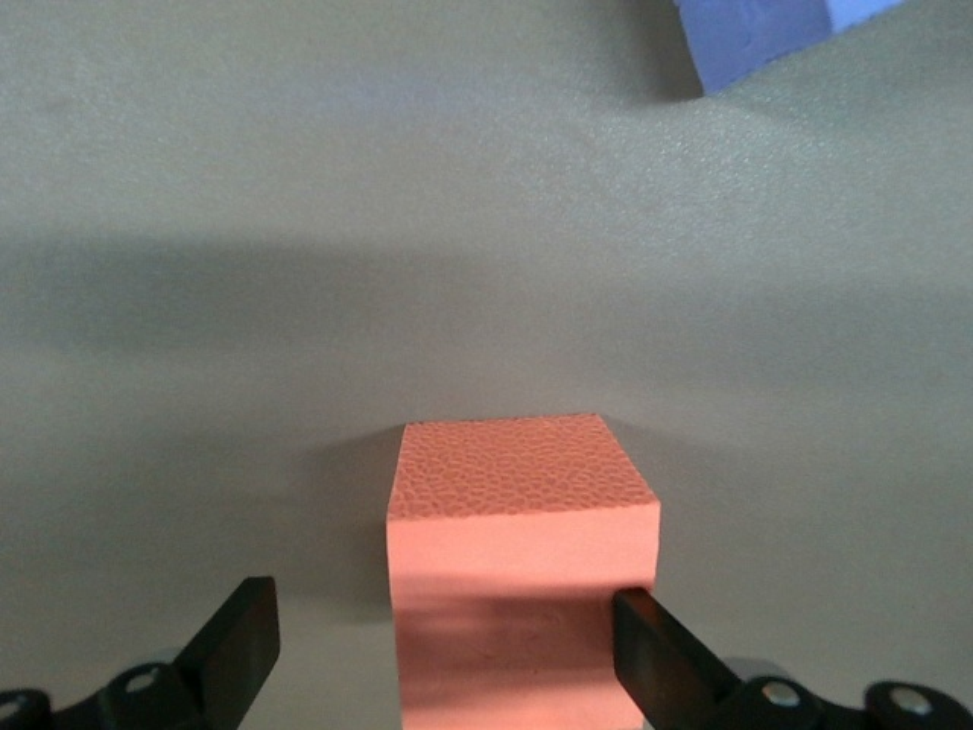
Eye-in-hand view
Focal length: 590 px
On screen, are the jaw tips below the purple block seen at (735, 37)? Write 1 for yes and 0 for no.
1.
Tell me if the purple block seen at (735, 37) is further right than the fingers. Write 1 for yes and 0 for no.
1
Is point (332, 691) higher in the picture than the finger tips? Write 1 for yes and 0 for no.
0.
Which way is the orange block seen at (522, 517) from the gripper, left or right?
Right, that's it.
